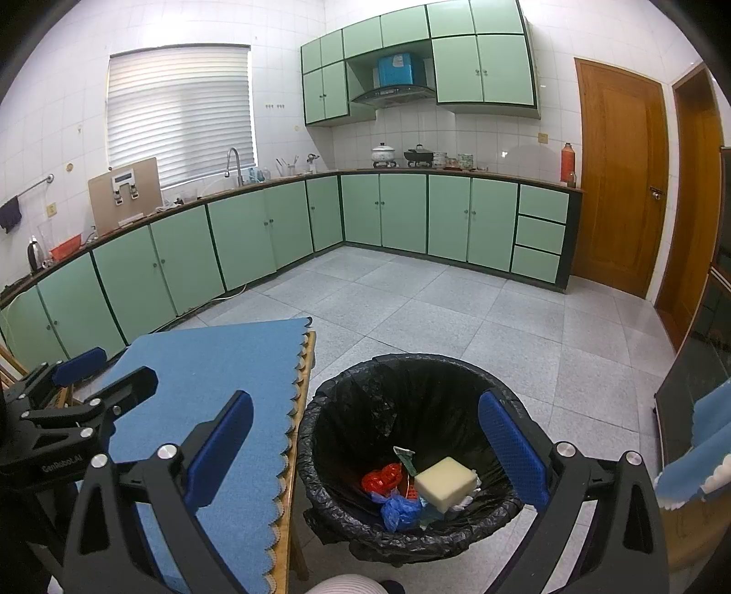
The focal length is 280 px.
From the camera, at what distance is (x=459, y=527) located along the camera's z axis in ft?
0.794

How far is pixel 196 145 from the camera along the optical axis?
1.745 meters

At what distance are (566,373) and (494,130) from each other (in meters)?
2.074

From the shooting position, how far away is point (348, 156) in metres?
2.922

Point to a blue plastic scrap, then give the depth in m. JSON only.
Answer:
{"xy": [400, 510], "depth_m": 0.393}

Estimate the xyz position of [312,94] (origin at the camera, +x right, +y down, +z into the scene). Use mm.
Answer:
(-581, -2312, 2297)

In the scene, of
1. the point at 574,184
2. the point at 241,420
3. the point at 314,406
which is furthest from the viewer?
the point at 574,184

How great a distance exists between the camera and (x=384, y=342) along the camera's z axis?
4.617ft

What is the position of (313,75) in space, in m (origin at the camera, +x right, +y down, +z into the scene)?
(-0.568, -2.502, 2.159)

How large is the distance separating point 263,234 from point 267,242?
8.1cm

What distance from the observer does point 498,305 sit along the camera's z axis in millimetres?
1640

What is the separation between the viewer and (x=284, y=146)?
8.055 ft

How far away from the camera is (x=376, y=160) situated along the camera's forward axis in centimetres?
239.2

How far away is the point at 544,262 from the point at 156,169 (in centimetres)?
283.8

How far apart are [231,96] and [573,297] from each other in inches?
131.66

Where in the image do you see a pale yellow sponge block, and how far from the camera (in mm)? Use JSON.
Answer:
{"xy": [446, 482], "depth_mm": 400}

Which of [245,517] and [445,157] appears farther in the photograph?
[445,157]

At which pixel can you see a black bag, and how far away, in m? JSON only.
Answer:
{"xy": [320, 416], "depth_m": 0.390}

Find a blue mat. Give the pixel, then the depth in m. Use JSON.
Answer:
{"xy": [215, 366], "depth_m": 0.517}

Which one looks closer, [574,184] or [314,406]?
[314,406]

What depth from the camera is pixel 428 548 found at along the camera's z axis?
0.210 meters
